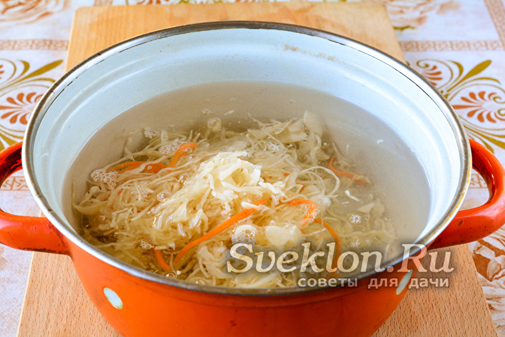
1. Checking: how far is the orange carrot shred at column 219, row 229 from my camera right now, in centimeters? Roughly is fine. Write numbers in words.
thirty-seven centimetres
